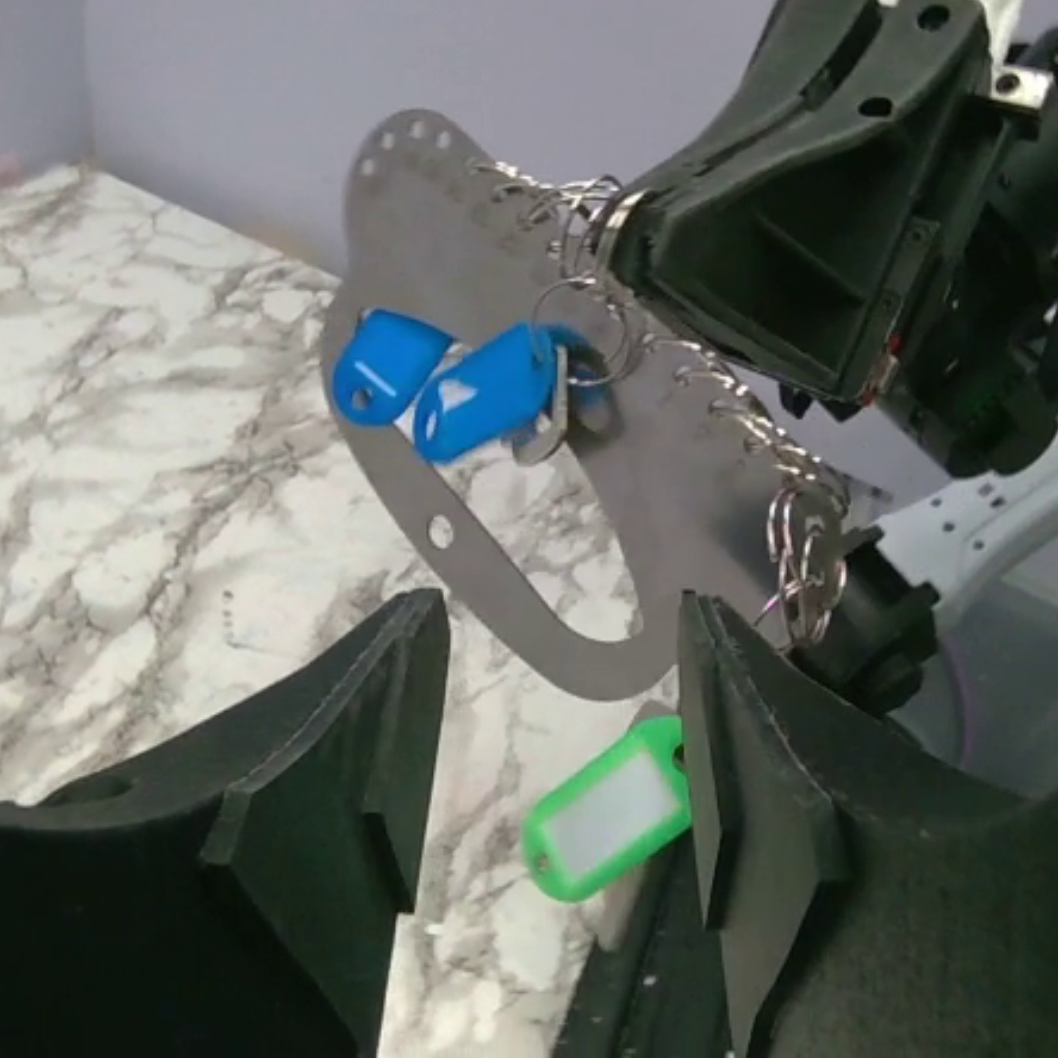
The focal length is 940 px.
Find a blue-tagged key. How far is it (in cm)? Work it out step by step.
Pixel: (391, 356)
Edge pixels: (350, 417), (415, 320)
Apparent size = sqrt((415 - 350)**2 + (417 - 320)**2) = 117 px
Actual size ~ 2.9 cm
Distance from the camera = focal length * actual size / apparent size = 940 * 2.9 / 117 = 23.3 cm
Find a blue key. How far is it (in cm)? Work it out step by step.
Pixel: (487, 396)
Edge pixels: (470, 354), (514, 433)
Apparent size = sqrt((514 - 470)**2 + (433 - 354)**2) = 90 px
Actual size ~ 2.1 cm
Distance from the camera = focal length * actual size / apparent size = 940 * 2.1 / 90 = 21.9 cm
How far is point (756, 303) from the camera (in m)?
0.214
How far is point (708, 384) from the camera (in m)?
0.178
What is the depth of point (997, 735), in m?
0.658
